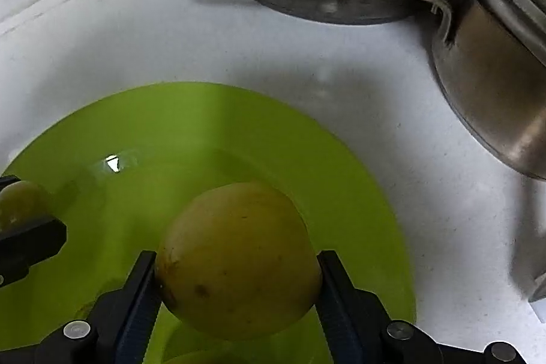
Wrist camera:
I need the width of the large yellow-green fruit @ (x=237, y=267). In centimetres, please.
4.3 centimetres.
